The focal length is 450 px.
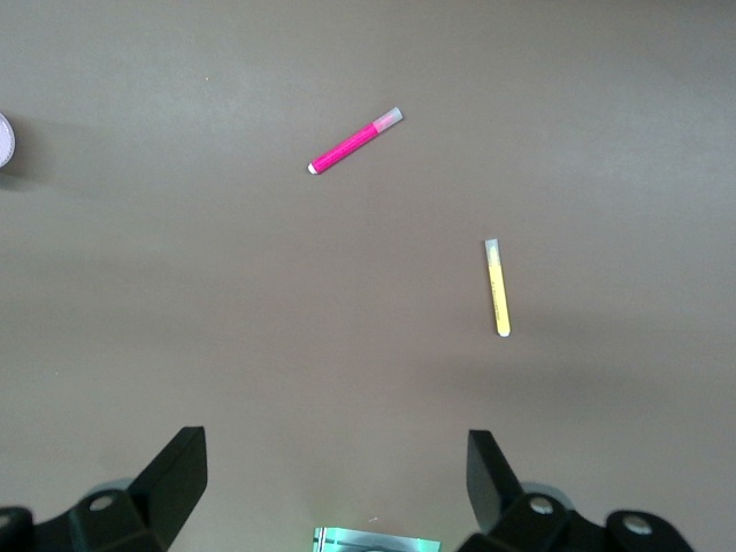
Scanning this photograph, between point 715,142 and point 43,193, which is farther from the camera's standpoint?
point 43,193

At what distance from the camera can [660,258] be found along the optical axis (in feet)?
1.900

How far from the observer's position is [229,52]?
1.787ft

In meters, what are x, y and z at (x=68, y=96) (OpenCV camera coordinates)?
(-0.384, -0.231, 0.560)

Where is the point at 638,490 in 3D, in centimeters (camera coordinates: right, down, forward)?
(39.3, 31.2, 64.6)

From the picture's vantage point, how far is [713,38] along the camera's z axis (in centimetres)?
52.4

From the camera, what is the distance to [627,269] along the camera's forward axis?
22.96 inches

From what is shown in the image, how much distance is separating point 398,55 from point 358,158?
131 mm

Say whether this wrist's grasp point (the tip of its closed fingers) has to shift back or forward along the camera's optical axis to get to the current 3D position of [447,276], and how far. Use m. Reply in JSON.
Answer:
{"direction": "forward", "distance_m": 0.429}

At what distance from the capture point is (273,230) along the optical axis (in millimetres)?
587

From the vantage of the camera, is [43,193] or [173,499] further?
[43,193]

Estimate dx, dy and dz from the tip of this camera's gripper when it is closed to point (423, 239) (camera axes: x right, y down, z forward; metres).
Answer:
(0.080, -0.110, 0.420)

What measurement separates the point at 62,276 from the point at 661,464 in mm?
888

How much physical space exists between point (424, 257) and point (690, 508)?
54.7 cm

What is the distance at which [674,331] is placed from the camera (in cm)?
59.8

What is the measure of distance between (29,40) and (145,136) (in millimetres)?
175

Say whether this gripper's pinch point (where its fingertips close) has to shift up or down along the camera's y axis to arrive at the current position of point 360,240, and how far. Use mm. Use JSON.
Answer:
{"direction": "up", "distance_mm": 108}

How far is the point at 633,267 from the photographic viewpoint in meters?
0.583

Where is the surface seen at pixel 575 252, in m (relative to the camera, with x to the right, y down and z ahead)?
(0.268, -0.033, 0.581)

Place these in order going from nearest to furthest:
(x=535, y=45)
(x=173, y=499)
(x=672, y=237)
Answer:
(x=173, y=499) → (x=535, y=45) → (x=672, y=237)

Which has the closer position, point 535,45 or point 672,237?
point 535,45

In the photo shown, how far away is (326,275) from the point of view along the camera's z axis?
59.8cm

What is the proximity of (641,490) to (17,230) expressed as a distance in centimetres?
95.3

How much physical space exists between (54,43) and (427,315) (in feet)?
1.914

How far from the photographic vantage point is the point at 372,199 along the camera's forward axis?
57.6cm

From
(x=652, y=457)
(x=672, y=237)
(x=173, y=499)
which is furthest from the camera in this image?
(x=652, y=457)

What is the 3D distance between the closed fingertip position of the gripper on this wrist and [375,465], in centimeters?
53.2
